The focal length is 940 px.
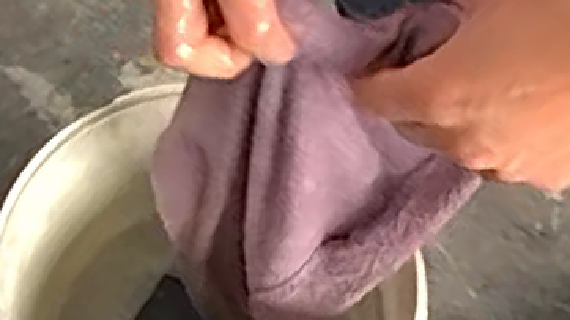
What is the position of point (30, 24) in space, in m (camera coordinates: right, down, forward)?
(-0.312, -0.167, 1.131)

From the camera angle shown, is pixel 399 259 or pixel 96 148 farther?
pixel 96 148

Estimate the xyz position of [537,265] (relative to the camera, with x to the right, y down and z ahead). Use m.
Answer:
(0.266, 0.113, 1.066)

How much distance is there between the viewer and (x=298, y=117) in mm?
472

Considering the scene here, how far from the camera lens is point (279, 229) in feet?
1.905

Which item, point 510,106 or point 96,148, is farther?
point 96,148

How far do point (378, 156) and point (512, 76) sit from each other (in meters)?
0.170

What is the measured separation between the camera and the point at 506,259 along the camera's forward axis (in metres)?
1.079

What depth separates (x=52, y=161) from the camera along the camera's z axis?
2.279 ft

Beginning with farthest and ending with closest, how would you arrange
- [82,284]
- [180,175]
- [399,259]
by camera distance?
[82,284] > [180,175] > [399,259]

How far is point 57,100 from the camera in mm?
1085

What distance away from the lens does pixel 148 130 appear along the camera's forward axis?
0.762m

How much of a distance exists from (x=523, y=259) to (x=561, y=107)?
737 millimetres

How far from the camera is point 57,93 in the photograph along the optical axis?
42.87 inches

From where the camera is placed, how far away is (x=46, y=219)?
2.395 ft

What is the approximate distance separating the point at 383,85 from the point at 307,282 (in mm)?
266

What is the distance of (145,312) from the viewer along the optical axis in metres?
0.851

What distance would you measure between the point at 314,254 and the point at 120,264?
0.971ft

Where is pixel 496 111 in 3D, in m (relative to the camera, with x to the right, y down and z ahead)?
(0.078, -0.018, 0.371)

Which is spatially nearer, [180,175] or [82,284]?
[180,175]

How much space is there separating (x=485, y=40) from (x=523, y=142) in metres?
0.042

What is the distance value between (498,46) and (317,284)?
304mm

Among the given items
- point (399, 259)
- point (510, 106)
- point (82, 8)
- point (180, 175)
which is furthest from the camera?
point (82, 8)
